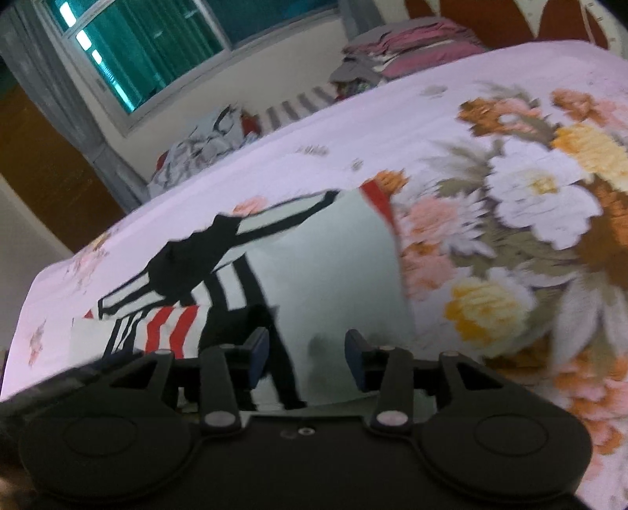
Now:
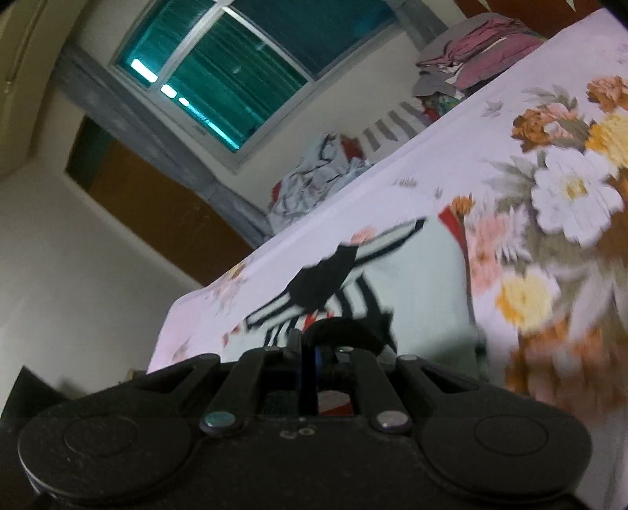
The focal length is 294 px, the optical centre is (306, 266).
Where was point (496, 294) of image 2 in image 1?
[446, 301]
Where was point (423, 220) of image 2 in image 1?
[335, 193]
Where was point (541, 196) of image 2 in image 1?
[500, 185]
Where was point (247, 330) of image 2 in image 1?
[100, 316]
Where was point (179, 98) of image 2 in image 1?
[92, 51]
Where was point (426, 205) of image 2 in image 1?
[338, 177]
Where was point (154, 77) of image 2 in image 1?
[73, 21]
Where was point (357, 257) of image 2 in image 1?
[240, 232]
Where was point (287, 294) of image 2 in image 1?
[145, 275]
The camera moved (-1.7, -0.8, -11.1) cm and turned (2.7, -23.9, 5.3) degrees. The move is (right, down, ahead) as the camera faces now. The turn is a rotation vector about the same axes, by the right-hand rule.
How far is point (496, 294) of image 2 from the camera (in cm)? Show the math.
Same point in image 1: (446, 301)
Lens distortion: too large to triangulate
Estimated depth: about 24.5 cm
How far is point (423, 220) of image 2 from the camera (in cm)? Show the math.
Same point in image 1: (335, 193)
Lens distortion: too large to triangulate
Estimated depth: about 38.3 cm
